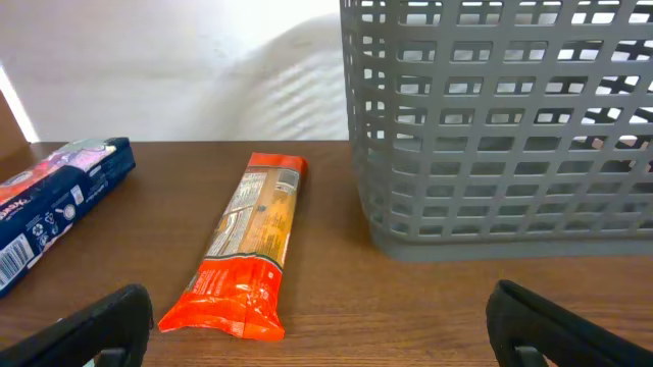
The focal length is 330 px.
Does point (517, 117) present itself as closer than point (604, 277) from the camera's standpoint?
Yes

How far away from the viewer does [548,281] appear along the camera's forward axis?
0.321m

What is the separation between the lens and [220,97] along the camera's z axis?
58.5 centimetres

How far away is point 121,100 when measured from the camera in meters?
0.588

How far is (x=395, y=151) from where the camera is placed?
260 millimetres

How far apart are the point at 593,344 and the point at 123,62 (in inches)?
26.45

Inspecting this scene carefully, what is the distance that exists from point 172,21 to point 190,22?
1.08 inches

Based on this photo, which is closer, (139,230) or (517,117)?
(517,117)

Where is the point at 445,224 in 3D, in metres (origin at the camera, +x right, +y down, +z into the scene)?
(0.109, 0.037, 0.303)

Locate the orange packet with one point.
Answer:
(246, 245)

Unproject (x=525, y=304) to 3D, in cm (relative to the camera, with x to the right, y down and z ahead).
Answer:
(4.8, 2.9, 7.9)

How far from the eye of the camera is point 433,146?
0.246 metres

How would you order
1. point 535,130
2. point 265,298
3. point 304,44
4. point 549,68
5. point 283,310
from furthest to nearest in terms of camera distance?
point 304,44 → point 283,310 → point 265,298 → point 535,130 → point 549,68

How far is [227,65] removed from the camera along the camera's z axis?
557mm

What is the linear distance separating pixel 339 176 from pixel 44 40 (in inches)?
20.89

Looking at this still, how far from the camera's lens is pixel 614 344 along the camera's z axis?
0.060 metres

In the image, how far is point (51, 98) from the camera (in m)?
0.585

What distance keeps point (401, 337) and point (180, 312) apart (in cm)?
18.2
